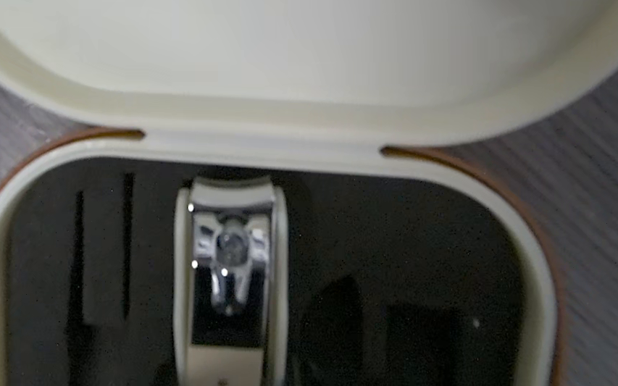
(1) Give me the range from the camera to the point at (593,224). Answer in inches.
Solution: 4.3 inches
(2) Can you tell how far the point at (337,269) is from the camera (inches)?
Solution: 3.6 inches
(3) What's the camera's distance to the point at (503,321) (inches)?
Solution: 3.8 inches
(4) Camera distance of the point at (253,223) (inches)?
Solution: 3.0 inches
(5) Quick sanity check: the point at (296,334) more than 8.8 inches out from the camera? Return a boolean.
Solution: false
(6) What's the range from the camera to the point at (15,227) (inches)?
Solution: 3.4 inches
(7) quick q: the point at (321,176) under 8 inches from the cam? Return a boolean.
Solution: true
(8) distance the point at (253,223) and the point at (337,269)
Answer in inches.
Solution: 0.9 inches
